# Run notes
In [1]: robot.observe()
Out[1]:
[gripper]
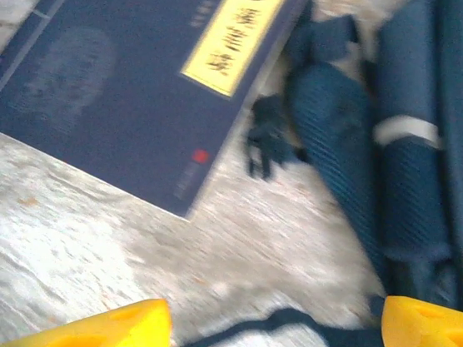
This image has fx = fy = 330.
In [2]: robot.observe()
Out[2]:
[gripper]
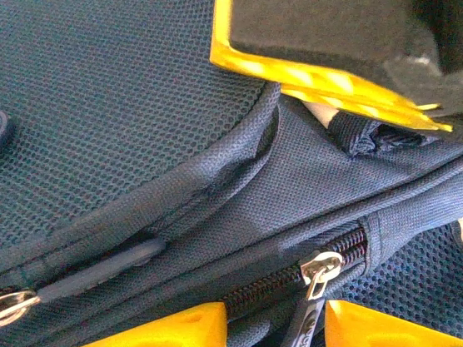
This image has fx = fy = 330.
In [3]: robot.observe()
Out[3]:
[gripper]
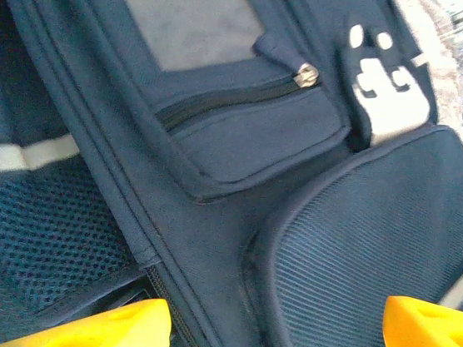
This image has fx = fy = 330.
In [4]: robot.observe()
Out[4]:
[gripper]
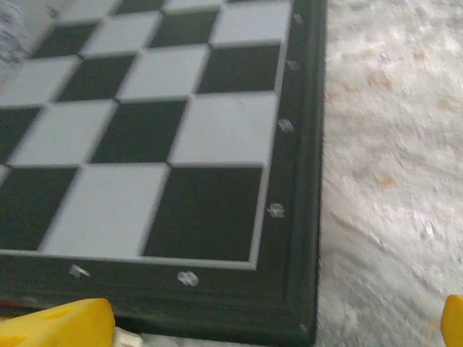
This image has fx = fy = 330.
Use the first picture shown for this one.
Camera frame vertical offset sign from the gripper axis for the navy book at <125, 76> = up
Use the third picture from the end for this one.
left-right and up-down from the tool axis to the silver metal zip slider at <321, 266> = 1.4cm right / 1.3cm up
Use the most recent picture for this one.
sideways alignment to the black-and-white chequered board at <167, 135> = 4.4cm left
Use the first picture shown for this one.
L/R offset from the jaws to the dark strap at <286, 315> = 1.1cm right
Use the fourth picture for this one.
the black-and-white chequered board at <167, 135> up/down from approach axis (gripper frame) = 3.3cm up
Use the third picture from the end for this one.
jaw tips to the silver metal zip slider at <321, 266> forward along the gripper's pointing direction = 0.6cm
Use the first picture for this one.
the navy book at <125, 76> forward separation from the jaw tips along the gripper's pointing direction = 12.7cm
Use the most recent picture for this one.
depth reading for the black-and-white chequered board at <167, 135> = 13.9cm
